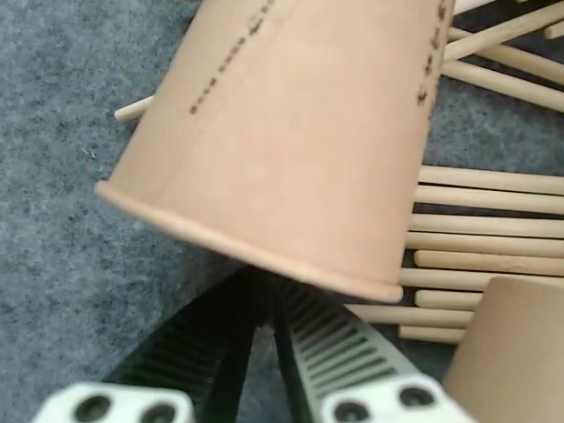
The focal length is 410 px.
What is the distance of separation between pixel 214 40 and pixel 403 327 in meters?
0.10

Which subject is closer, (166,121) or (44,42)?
(166,121)

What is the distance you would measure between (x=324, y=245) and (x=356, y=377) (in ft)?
0.09

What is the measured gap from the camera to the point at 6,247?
148mm

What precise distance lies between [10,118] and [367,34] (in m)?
0.14

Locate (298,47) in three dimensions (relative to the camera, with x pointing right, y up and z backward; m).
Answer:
(0.003, 0.028, -0.071)

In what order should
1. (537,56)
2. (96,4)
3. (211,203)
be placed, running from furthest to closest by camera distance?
(96,4), (537,56), (211,203)

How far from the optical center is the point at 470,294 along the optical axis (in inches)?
4.99

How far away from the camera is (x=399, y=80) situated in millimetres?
77

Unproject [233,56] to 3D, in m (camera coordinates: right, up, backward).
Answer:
(-0.009, 0.028, -0.073)

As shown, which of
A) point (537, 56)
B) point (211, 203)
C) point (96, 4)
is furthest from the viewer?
point (96, 4)

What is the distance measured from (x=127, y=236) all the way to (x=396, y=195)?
0.10 m

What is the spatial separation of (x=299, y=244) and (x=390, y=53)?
1.55 inches

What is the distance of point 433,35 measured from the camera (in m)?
0.08

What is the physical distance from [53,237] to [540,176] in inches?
6.46

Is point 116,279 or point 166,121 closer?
point 166,121

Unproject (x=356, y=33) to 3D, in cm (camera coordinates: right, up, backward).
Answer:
(1.3, 3.2, -7.3)

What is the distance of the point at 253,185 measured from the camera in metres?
0.07

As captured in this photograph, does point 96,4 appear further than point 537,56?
Yes

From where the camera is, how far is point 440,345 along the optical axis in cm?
13.1

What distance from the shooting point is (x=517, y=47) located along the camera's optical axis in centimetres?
13.7

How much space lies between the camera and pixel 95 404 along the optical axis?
2.80 inches

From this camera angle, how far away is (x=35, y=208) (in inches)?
5.84
